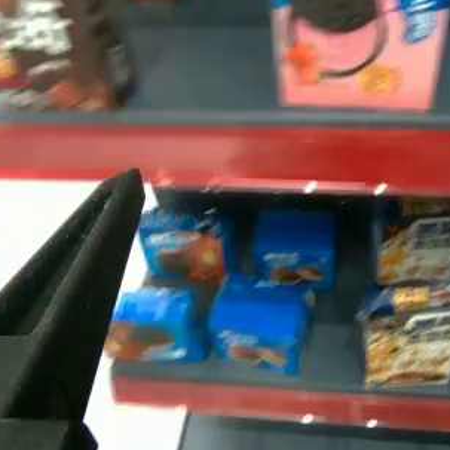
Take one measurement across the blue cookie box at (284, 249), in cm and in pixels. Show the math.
Physical size ≈ 10.4 cm
Edge pixels: (254, 249), (333, 249)
Size in the image = 333 - 254 = 79 px
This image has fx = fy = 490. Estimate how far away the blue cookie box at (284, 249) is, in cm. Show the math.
Depth = focal length × physical size / size in the image = 490 × 10.4 / 79 = 64.5 cm
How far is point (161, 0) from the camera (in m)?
0.435
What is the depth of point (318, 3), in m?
0.263
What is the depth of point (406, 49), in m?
0.276
